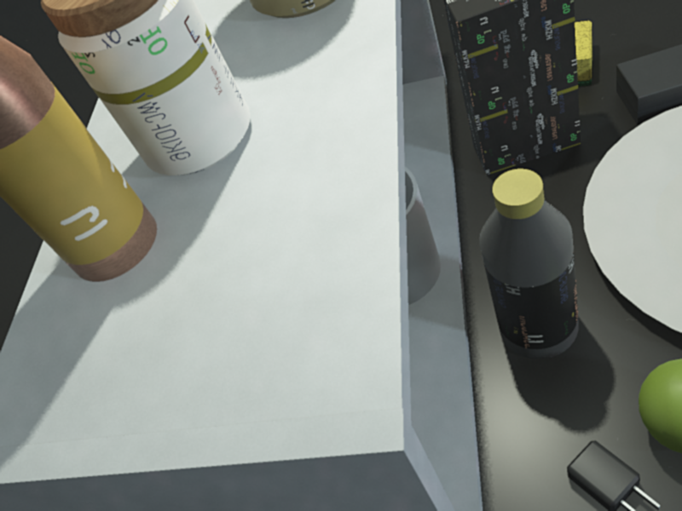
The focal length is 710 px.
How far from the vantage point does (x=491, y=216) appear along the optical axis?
0.465m

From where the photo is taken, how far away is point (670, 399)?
1.436 ft

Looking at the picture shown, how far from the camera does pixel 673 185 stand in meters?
0.594

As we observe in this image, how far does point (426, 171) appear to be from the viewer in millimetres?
670

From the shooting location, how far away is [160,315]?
335mm

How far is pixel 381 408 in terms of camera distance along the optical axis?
271 mm

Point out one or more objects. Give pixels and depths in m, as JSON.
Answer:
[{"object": "bottle", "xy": [530, 267], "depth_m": 0.451}, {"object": "plug", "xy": [605, 477], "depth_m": 0.456}]

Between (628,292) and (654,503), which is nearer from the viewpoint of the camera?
(654,503)

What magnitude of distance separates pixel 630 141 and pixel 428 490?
0.439 metres

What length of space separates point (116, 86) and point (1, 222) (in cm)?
59.3

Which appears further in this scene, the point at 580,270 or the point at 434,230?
the point at 434,230

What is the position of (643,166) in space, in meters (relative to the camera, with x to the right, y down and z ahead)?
(0.260, -0.077, 0.606)

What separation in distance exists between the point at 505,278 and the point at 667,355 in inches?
5.75

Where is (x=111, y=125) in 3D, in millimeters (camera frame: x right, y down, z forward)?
(-146, -82, 447)

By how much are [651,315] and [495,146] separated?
0.690 feet

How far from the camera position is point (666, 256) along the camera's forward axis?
55.4cm

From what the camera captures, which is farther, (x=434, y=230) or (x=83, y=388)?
(x=434, y=230)

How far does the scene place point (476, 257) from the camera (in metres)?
0.613
